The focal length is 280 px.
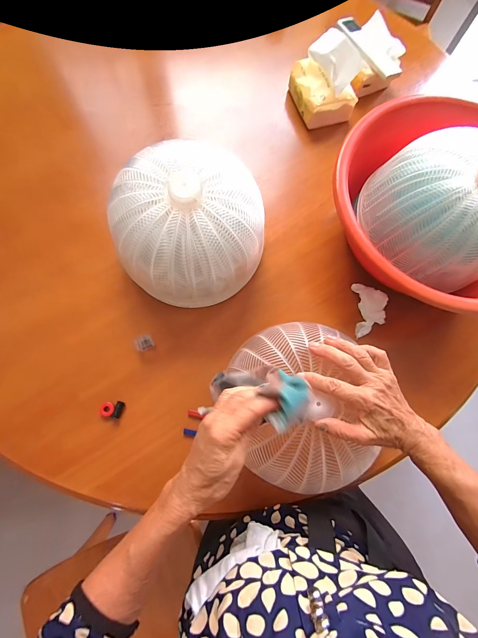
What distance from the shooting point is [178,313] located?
1.586 ft

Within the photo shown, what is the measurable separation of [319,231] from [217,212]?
226mm

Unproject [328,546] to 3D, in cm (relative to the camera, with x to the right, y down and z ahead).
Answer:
(10.2, 26.0, 32.3)

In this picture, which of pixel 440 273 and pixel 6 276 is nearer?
pixel 440 273

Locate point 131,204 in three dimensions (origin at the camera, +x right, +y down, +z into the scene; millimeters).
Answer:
(-141, -150, 370)

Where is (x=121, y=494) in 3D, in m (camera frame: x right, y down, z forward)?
(-0.172, 0.256, 0.413)

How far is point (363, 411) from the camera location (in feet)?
1.066

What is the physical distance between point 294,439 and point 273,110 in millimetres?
669

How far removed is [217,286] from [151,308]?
0.444 feet

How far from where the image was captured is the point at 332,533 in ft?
1.128

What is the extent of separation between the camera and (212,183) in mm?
381

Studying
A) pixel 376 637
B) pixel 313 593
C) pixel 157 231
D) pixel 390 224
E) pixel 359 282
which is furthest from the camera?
pixel 359 282

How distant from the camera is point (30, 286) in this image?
1.652ft

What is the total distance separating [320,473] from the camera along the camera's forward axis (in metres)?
0.341

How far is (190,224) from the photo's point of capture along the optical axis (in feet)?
1.193

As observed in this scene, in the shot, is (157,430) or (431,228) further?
(157,430)

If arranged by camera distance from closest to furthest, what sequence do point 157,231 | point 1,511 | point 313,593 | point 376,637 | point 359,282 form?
point 376,637 → point 313,593 → point 157,231 → point 359,282 → point 1,511

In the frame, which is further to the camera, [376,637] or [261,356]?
[261,356]

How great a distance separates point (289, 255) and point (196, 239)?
0.678 feet

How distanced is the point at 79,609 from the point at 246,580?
0.144m

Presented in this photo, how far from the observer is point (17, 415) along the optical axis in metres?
0.441

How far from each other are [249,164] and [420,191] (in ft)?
1.034

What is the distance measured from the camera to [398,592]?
22.9 cm
